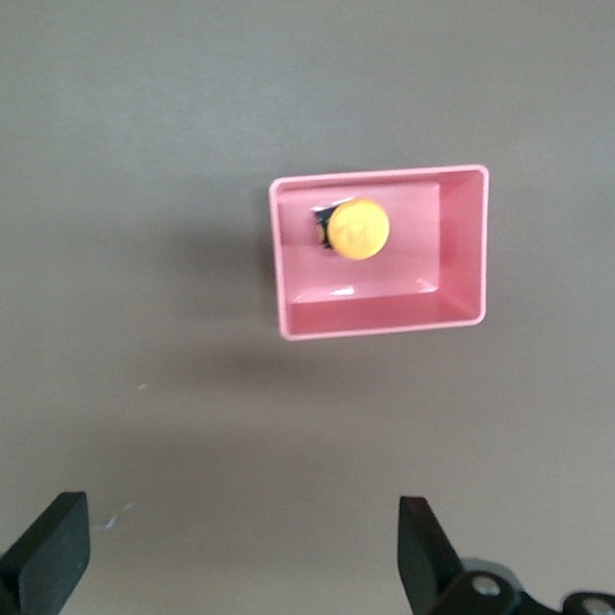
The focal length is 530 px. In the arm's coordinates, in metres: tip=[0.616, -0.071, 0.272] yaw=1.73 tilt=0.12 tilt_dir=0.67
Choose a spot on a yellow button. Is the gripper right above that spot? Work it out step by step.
Yellow button: at (359, 220)
Going straight down, the gripper lands at: (246, 317)
Error right in the image ≈ 0.074 m
Error up in the image ≈ 0.080 m
Image right, in the arm's axes = (cos(yaw), sin(yaw)) = (cos(1.73), sin(1.73)) = (-0.159, 0.987)
Image up, in the arm's axes = (-sin(yaw), cos(yaw)) = (-0.987, -0.159)
Move = error right · image right + error up · image up = 0.074 · (-0.159, 0.987) + 0.080 · (-0.987, -0.159) = (-0.091, 0.060) m
Goal = tip + move = (0.616, -0.071) + (-0.091, 0.060) = (0.525, -0.011) m
Distance to move = √((-0.091)² + 0.060²) = 0.109 m
Lined up (within 0.02 m)? 0.109 ≥ 0.02, so no
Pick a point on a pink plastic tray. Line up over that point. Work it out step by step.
Pink plastic tray: at (423, 281)
Going straight down, the gripper lands at: (246, 317)
Error right in the image ≈ 0.145 m
Error up in the image ≈ 0.027 m
Image right, in the arm's axes = (cos(yaw), sin(yaw)) = (cos(1.73), sin(1.73)) = (-0.159, 0.987)
Image up, in the arm's axes = (-sin(yaw), cos(yaw)) = (-0.987, -0.159)
Move = error right · image right + error up · image up = 0.145 · (-0.159, 0.987) + 0.027 · (-0.987, -0.159) = (-0.050, 0.139) m
Goal = tip + move = (0.616, -0.071) + (-0.050, 0.139) = (0.566, 0.068) m
Distance to move = √((-0.050)² + 0.139²) = 0.148 m
Lined up before the move (within 0.02 m)? 0.148 ≥ 0.02, so no
